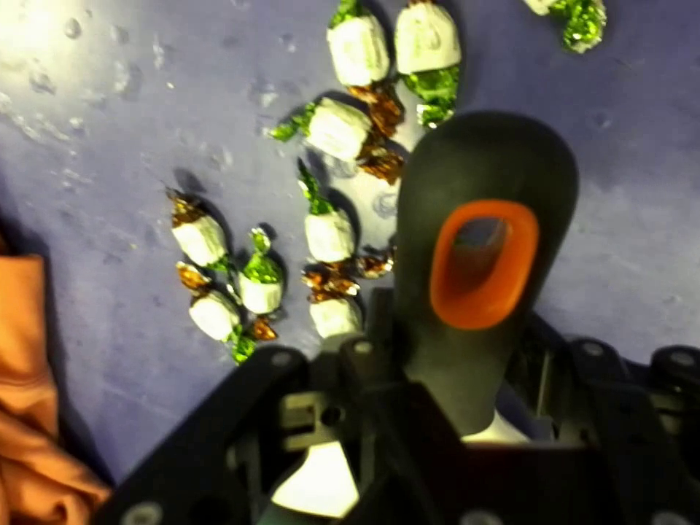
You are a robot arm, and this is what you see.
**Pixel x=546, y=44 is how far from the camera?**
191 millimetres

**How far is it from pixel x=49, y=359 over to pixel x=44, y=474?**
74 millimetres

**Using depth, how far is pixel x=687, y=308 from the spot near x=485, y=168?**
160 millimetres

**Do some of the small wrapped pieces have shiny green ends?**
Yes, they do.

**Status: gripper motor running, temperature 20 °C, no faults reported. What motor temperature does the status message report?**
20 °C

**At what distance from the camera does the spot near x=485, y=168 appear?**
109 millimetres

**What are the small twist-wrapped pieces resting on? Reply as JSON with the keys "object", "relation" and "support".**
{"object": "twist-wrapped pieces", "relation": "on", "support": "bluish-purple surface"}

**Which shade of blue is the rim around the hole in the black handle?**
It isn't blue; it's orange.

